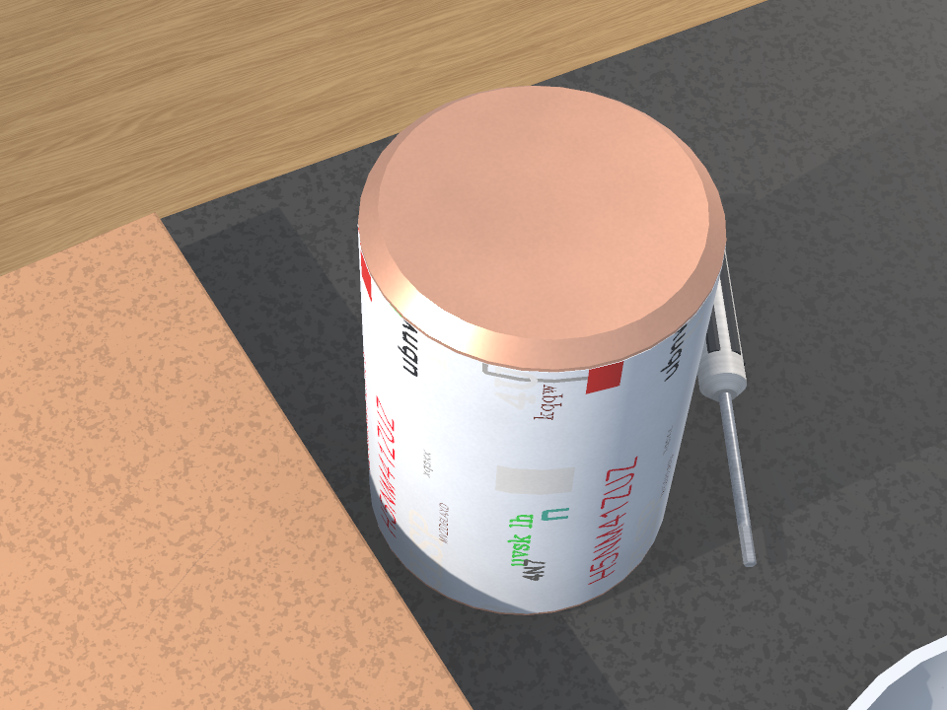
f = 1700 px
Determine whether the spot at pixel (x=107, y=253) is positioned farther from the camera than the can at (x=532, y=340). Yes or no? Yes.
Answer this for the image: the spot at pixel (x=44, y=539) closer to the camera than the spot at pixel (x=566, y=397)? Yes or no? No.
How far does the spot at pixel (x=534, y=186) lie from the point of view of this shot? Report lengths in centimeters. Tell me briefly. 34 cm.
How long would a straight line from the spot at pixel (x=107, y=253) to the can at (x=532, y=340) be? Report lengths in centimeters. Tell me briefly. 15 cm or so.
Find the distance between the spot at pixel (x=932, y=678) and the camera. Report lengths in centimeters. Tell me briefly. Close to 37 cm.
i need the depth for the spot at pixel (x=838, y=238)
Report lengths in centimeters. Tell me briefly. Somewhere near 48 cm.
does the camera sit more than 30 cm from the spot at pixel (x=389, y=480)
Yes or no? Yes.
